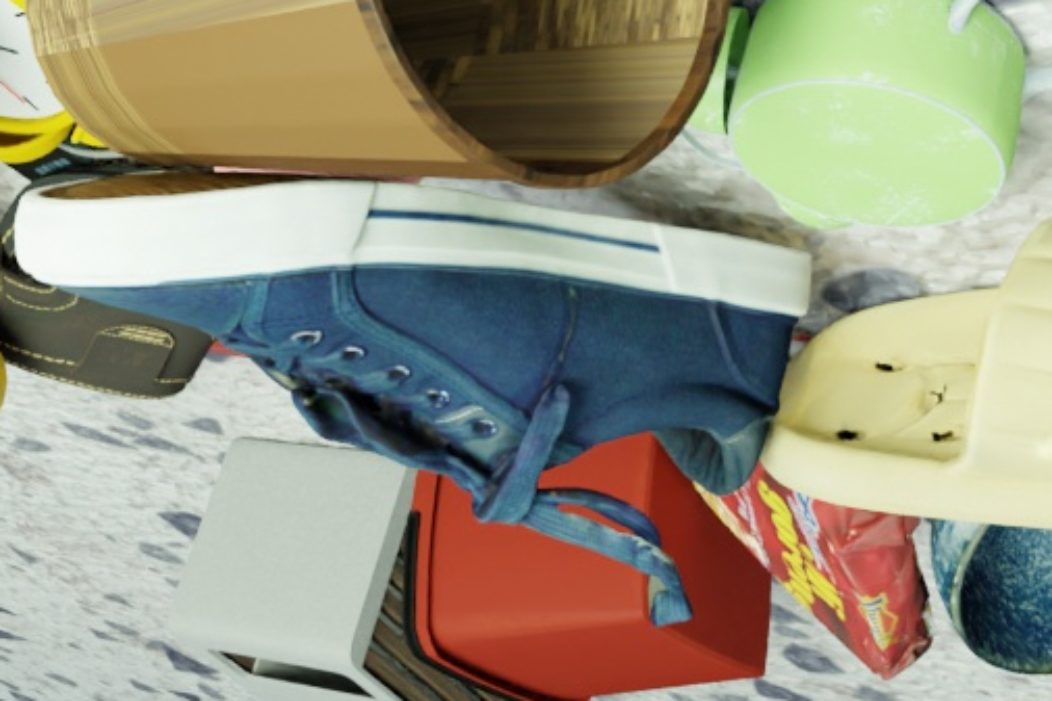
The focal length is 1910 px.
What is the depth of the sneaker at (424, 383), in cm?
60.9
